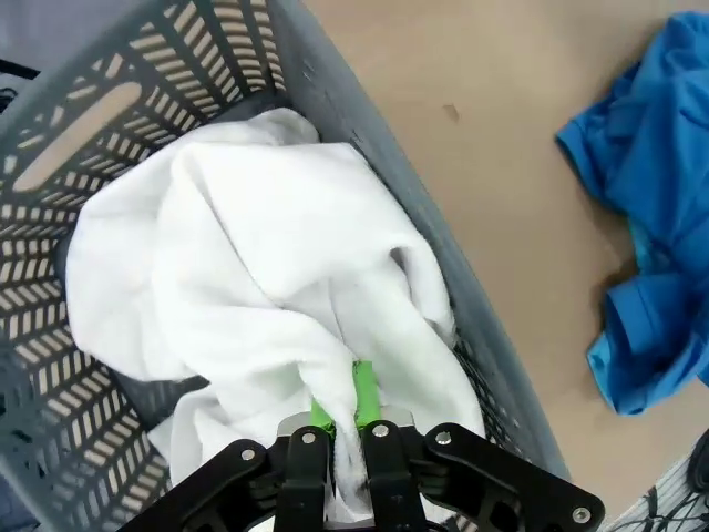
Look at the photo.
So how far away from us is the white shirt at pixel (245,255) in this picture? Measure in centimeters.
13.7 cm
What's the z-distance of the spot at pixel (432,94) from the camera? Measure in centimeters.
23.7 cm
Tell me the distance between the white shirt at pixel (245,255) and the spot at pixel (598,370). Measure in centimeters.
26.3 cm
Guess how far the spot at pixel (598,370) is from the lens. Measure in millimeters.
256 mm
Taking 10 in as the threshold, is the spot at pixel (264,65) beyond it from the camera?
no
